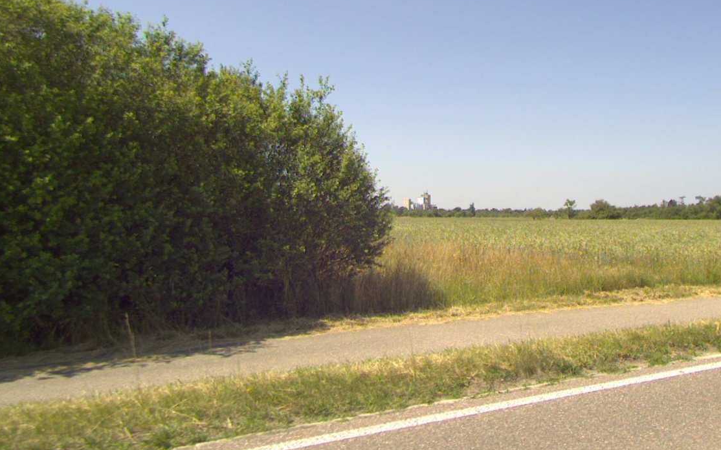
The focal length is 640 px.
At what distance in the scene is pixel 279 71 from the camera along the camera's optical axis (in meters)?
12.6

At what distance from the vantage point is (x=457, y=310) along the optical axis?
38.8 ft

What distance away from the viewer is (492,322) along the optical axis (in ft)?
35.0

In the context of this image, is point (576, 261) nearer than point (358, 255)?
No

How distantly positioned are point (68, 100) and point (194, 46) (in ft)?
8.90

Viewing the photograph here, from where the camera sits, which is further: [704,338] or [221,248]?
[221,248]

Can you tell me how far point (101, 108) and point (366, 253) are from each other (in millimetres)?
5260

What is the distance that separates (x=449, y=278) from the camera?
13.4 metres

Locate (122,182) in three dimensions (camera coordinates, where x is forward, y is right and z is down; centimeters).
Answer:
(948, -342, -60)

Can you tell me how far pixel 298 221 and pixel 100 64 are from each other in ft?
13.4

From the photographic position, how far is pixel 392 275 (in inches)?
493

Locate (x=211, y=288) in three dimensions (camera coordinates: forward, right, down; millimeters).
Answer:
(10684, -2413, 984)

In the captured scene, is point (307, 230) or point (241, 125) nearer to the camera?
point (241, 125)

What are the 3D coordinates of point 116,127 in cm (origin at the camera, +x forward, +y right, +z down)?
(966, -359, -139)

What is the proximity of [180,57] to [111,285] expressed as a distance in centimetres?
386

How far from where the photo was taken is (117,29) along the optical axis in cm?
1076

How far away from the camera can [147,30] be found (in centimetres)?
1110

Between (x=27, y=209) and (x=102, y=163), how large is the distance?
116 cm

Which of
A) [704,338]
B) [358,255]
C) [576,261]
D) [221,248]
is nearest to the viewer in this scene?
[704,338]

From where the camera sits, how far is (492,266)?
13664mm

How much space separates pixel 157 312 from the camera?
10246 mm

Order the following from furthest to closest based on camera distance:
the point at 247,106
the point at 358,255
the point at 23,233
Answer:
the point at 358,255
the point at 247,106
the point at 23,233

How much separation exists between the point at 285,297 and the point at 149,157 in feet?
10.6
